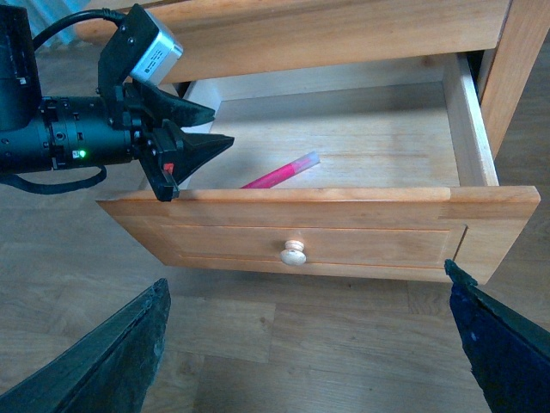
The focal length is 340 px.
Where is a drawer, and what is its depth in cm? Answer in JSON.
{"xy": [404, 195], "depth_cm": 25.1}
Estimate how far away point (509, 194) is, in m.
0.233
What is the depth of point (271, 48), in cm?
35.6
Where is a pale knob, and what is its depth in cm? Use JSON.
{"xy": [293, 255], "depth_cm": 31.5}
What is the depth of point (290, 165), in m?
0.428
